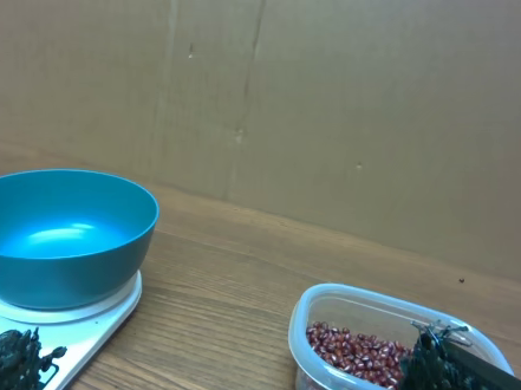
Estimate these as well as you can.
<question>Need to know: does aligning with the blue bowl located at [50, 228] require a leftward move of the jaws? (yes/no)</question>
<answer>yes</answer>
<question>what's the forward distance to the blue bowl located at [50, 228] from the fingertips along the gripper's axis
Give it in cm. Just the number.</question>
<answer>27.9</answer>
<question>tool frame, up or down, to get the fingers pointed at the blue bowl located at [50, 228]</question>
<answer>down</answer>
